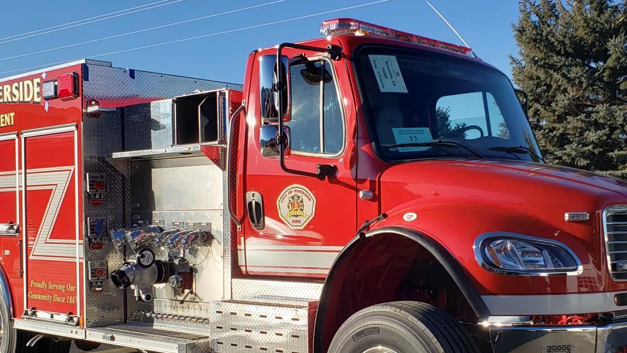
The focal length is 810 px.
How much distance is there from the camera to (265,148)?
5.55 metres

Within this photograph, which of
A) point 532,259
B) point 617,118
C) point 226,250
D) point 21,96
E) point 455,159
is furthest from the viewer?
point 617,118

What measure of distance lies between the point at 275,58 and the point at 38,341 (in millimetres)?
4093

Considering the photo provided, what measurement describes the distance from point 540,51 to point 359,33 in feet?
63.6

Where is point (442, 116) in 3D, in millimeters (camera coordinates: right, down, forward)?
(877, -403, 5461)

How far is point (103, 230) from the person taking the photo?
22.9 feet

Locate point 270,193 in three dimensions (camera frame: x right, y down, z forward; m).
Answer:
(-0.29, 0.12, 5.67)

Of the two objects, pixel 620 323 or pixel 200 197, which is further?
pixel 200 197

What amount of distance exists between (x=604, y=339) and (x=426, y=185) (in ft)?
4.34

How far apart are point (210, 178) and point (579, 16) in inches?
751

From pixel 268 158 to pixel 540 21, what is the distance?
20.5 m

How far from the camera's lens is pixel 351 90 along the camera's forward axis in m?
5.21

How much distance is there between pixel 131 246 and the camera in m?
6.84

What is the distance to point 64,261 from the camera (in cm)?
706

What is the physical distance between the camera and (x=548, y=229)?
167 inches

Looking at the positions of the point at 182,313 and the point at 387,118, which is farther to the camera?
the point at 182,313

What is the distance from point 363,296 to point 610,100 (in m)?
19.4

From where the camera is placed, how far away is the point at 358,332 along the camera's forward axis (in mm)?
4502

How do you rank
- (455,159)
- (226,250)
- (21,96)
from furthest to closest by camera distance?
(21,96) → (226,250) → (455,159)

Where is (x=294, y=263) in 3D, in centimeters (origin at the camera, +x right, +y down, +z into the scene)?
(-13, 59, 546)

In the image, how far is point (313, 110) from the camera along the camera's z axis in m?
5.45

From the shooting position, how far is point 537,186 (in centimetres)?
441

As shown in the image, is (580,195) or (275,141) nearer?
(580,195)
